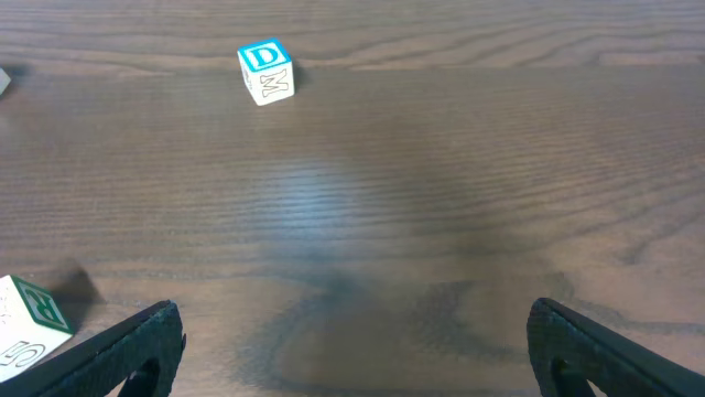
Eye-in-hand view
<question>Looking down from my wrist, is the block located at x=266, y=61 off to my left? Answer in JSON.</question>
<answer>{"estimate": true}</answer>
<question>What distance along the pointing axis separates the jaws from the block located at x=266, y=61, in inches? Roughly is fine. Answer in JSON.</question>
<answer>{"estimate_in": 7}</answer>
